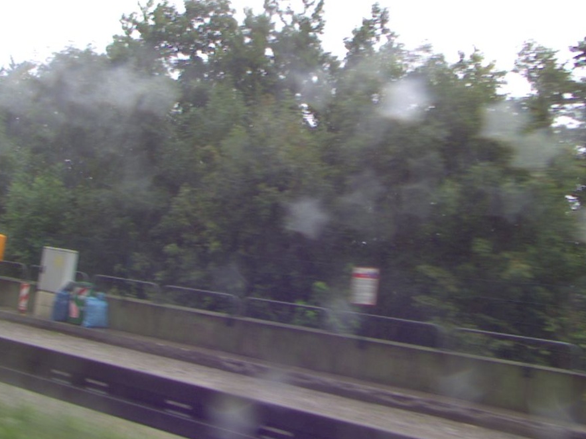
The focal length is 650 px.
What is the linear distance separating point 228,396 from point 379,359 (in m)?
3.37

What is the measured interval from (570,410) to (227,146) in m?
12.2

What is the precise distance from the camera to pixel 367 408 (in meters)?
9.61

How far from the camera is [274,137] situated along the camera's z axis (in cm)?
1772

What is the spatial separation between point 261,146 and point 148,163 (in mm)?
6498

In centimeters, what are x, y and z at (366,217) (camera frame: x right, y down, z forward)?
(213, -5, 1929)

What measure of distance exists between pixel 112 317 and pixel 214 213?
20.3ft

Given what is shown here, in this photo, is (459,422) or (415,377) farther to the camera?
(415,377)

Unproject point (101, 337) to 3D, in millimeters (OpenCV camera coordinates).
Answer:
(-4043, 2395, 13520)

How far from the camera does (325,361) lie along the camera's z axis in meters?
11.6

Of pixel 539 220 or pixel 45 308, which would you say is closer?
pixel 45 308

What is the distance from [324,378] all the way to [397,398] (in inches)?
51.3

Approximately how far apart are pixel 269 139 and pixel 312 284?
401 cm

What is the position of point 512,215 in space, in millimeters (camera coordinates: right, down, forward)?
(5181, -61, 15691)

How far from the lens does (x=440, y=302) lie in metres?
15.1

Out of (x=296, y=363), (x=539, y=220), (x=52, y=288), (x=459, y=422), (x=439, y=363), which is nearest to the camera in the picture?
(x=459, y=422)

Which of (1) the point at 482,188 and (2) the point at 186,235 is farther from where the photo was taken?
(2) the point at 186,235

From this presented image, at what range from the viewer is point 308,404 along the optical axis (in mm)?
9011

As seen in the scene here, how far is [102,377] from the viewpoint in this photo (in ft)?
28.8

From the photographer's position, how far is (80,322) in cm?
1407

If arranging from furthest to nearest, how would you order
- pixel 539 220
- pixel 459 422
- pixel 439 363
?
pixel 539 220 > pixel 439 363 > pixel 459 422

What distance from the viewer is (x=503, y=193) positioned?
14.8m

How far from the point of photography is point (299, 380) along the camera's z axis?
10.9m
